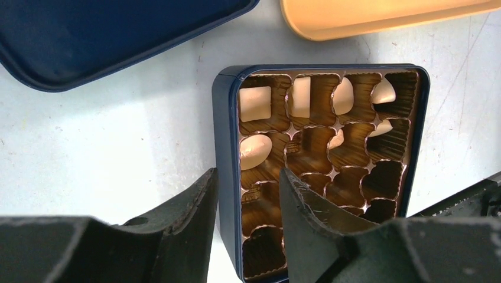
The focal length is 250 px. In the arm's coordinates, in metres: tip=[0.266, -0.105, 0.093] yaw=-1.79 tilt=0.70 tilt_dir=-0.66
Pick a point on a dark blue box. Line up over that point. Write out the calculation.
Dark blue box: at (226, 135)
Where the gripper would land: (232, 156)
Gap right in the image ≈ -0.002 m
Gap up in the image ≈ 0.012 m
Image right, in the arm's axes = (cos(yaw), sin(yaw)) = (cos(-1.79), sin(-1.79)) = (-0.217, -0.976)
Image up, in the arm's axes = (-sin(yaw), cos(yaw)) = (0.976, -0.217)
Move = gap right × image right + gap up × image up = -0.002 × (-0.217, -0.976) + 0.012 × (0.976, -0.217) = (0.012, -0.001) m
Target = tip + move = (0.266, -0.105) + (0.012, -0.001) = (0.278, -0.106) m
Distance to move = √(0.012² + (-0.001)²) = 0.012 m
Lined up to begin with (within 0.02 m)? 0.012 < 0.02, so yes
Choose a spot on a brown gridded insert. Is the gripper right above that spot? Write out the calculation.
Brown gridded insert: at (313, 148)
Where the gripper would land: (232, 156)
Gap right in the image ≈ 0.089 m
Gap up in the image ≈ -0.013 m (as if seen from straight overhead; perspective puts the point's pixel above the landing spot)
Image right, in the arm's axes = (cos(yaw), sin(yaw)) = (cos(-1.79), sin(-1.79)) = (-0.217, -0.976)
Image up, in the arm's axes = (-sin(yaw), cos(yaw)) = (0.976, -0.217)
Move = gap right × image right + gap up × image up = 0.089 × (-0.217, -0.976) + (-0.013) × (0.976, -0.217) = (-0.032, -0.084) m
Target = tip + move = (0.266, -0.105) + (-0.032, -0.084) = (0.234, -0.189) m
Distance to move = √((-0.032)² + (-0.084)²) = 0.090 m
Lined up (within 0.02 m)? 0.090 ≥ 0.02, so no
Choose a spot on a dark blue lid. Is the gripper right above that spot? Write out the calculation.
Dark blue lid: at (89, 35)
Where the gripper would land: (232, 156)
Gap right in the image ≈ -0.087 m
Gap up in the image ≈ 0.082 m
Image right, in the arm's axes = (cos(yaw), sin(yaw)) = (cos(-1.79), sin(-1.79)) = (-0.217, -0.976)
Image up, in the arm's axes = (-sin(yaw), cos(yaw)) = (0.976, -0.217)
Move = gap right × image right + gap up × image up = -0.087 × (-0.217, -0.976) + 0.082 × (0.976, -0.217) = (0.099, 0.067) m
Target = tip + move = (0.266, -0.105) + (0.099, 0.067) = (0.365, -0.038) m
Distance to move = √(0.099² + 0.067²) = 0.120 m
Lined up (within 0.02 m)? 0.120 ≥ 0.02, so no
